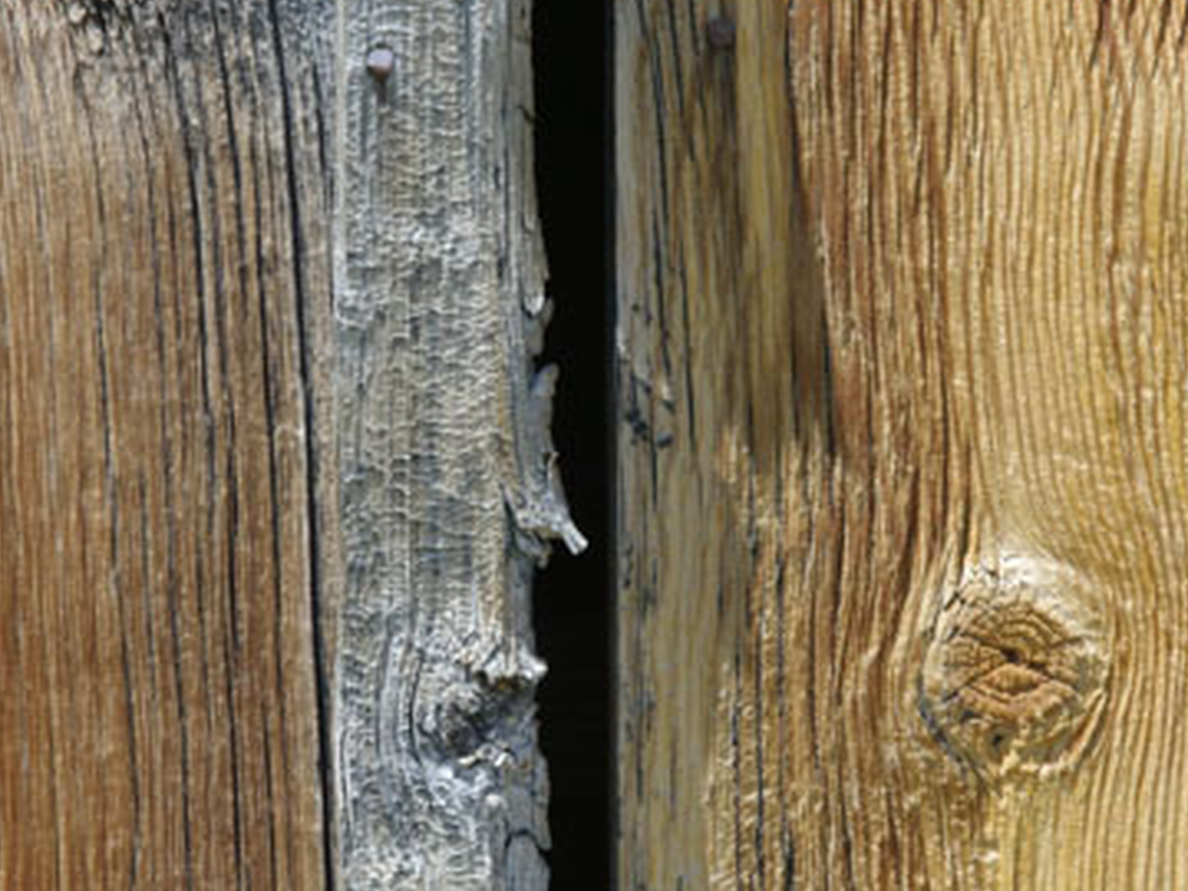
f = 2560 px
- how far away is the wood knot at (1014, 671) from the camera in this shot
In cm, please. No need to be exact.
- 38 centimeters.
- Check: point (64, 618) nearer than 60 centimeters to camera?
- Yep.
- Range to point (1024, 668), in cm? No need to be exact.
- 38 centimeters.
- what depth is point (767, 585) at
In cm, please. No need to be exact.
- 38 centimeters.
- How far away from the viewer does point (278, 268) sit, in cm? No need to be exact.
- 37 centimeters.
